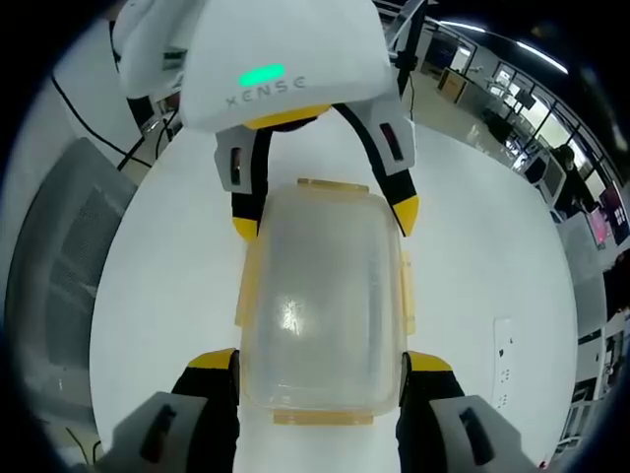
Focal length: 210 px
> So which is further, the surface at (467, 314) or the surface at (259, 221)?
The surface at (467, 314).
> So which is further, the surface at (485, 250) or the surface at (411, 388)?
The surface at (485, 250).
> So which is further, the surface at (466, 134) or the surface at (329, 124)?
The surface at (466, 134).
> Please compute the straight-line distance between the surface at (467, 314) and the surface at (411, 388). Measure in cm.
20 centimeters.
